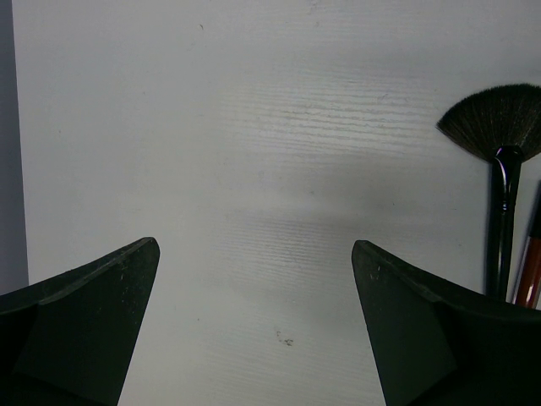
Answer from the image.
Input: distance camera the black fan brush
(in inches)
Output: About 8.3 inches
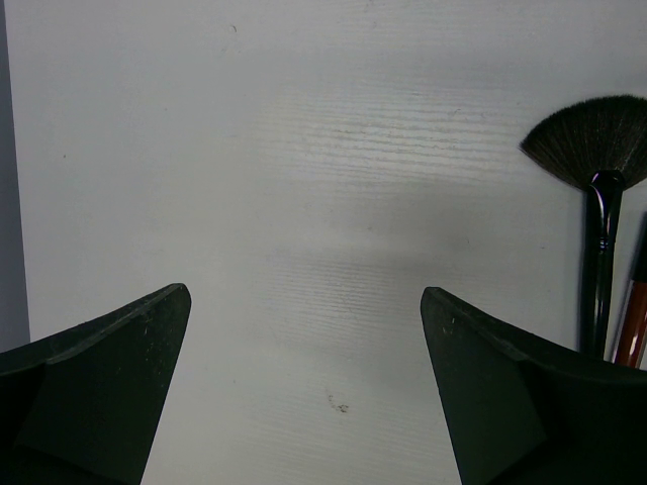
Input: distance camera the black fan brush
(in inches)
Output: About 8.2 inches
